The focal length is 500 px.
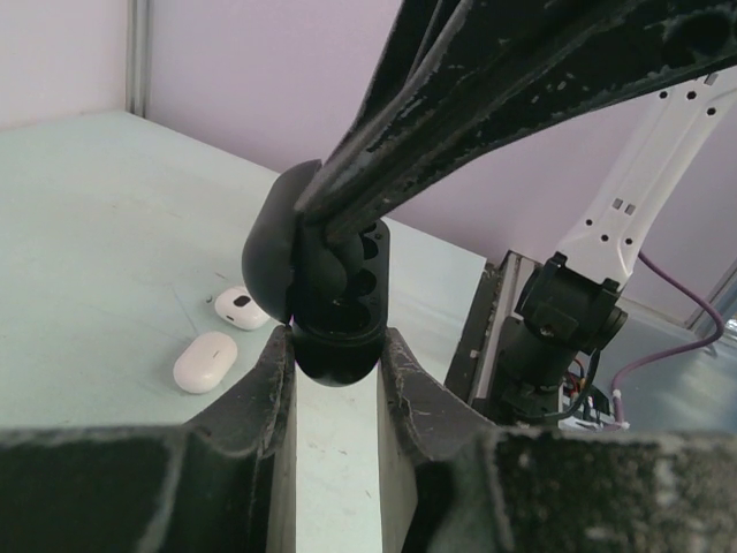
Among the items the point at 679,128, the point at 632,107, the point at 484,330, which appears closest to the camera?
the point at 679,128

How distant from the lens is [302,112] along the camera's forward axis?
32.50 inches

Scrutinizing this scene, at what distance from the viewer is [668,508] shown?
3.2 centimetres

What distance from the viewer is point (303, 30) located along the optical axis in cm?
76.7

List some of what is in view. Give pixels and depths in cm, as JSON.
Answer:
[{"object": "closed white case", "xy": [204, 360], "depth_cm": 40.5}, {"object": "black charging case", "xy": [346, 294], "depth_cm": 12.0}]

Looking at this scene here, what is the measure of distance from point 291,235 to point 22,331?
0.403 metres

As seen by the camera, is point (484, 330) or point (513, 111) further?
point (484, 330)

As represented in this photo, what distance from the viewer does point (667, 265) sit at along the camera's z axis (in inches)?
29.54

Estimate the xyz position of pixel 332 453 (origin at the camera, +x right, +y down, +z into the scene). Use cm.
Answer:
(-2.9, 14.1, 39.2)

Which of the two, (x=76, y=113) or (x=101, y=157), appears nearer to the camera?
(x=101, y=157)

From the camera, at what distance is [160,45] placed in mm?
854

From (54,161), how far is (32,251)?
22.9cm

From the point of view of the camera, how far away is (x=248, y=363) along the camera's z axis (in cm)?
44.9

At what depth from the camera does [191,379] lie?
0.393m

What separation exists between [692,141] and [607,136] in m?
0.346

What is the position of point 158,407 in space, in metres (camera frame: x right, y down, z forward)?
(-0.165, 0.103, 0.381)

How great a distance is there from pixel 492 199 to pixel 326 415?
19.52 inches

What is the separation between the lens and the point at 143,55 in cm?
86.2
